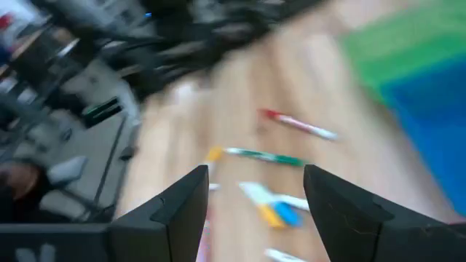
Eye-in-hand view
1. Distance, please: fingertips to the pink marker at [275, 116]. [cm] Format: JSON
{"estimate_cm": 30.0}
